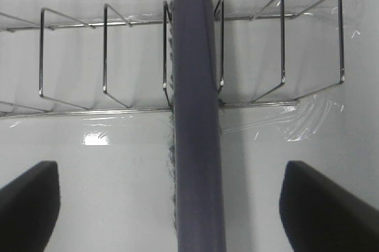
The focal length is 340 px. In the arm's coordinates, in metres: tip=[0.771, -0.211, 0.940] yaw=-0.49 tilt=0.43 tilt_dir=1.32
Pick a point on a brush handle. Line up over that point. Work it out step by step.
Brush handle: pixel (199, 151)
Where the gripper would land: (183, 153)
Error right in the picture ≈ 0.010 m
Error up in the picture ≈ 0.002 m
Picture right, in the arm's axes = (cos(yaw), sin(yaw)) = (cos(-0.49), sin(-0.49)) = (0.882, -0.471)
Picture up, in the arm's axes = (-sin(yaw), cos(yaw)) = (0.471, 0.882)
Move = error right × picture right + error up × picture up = 0.010 × (0.882, -0.471) + 0.002 × (0.471, 0.882) = (0.010, -0.003) m
New position = tip + move = (0.771, -0.211) + (0.010, -0.003) = (0.781, -0.214) m
Length of the move = √(0.010² + (-0.003)²) = 0.010 m
Lined up before the move (within 0.02 m)? 0.010 < 0.02, so yes
